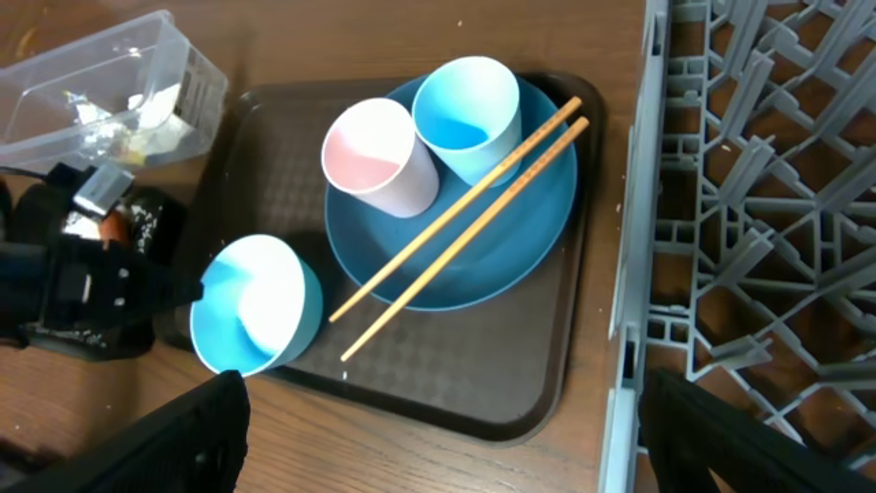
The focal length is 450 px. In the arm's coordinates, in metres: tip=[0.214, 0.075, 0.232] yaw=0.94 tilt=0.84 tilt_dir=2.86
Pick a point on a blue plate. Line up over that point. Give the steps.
Blue plate: at (370, 234)
Spot straight below the gripper: (557, 406)
Error right in the picture ≈ -0.146 m
Error up in the picture ≈ 0.139 m
Picture right, in the arm's axes = (cos(yaw), sin(yaw)) = (cos(0.94), sin(0.94)) = (0.590, 0.808)
Picture up, in the arm's axes = (-sin(yaw), cos(yaw)) = (-0.808, 0.590)
Move = error right × picture right + error up × picture up = -0.146 × (0.590, 0.808) + 0.139 × (-0.808, 0.590) = (-0.198, -0.036) m
New position = tip + move = (0.214, 0.075) + (-0.198, -0.036) = (0.016, 0.039) m
Distance to move = √((-0.198)² + (-0.036)²) = 0.201 m
Lined up before moving (within 0.02 m)? 0.201 ≥ 0.02, so no
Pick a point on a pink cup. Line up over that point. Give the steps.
Pink cup: at (378, 166)
Spot straight below the gripper: (557, 406)
Error right in the picture ≈ -0.128 m
Error up in the picture ≈ 0.189 m
Picture right, in the arm's axes = (cos(yaw), sin(yaw)) = (cos(0.94), sin(0.94)) = (0.590, 0.808)
Picture up, in the arm's axes = (-sin(yaw), cos(yaw)) = (-0.808, 0.590)
Move = error right × picture right + error up × picture up = -0.128 × (0.590, 0.808) + 0.189 × (-0.808, 0.590) = (-0.228, 0.008) m
New position = tip + move = (0.214, 0.075) + (-0.228, 0.008) = (-0.014, 0.083) m
Distance to move = √((-0.228)² + 0.008²) = 0.228 m
Lined up before moving (within 0.02 m)? 0.228 ≥ 0.02, so no
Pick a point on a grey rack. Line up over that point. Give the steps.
Grey rack: at (835, 210)
Spot straight below the gripper: (557, 406)
Error right in the picture ≈ 0.175 m
Error up in the picture ≈ 0.114 m
Picture right, in the arm's axes = (cos(yaw), sin(yaw)) = (cos(0.94), sin(0.94)) = (0.590, 0.808)
Picture up, in the arm's axes = (-sin(yaw), cos(yaw)) = (-0.808, 0.590)
Move = error right × picture right + error up × picture up = 0.175 × (0.590, 0.808) + 0.114 × (-0.808, 0.590) = (0.011, 0.209) m
New position = tip + move = (0.214, 0.075) + (0.011, 0.209) = (0.225, 0.284) m
Distance to move = √(0.011² + 0.209²) = 0.209 m
Lined up before moving (within 0.02 m)? 0.209 ≥ 0.02, so no
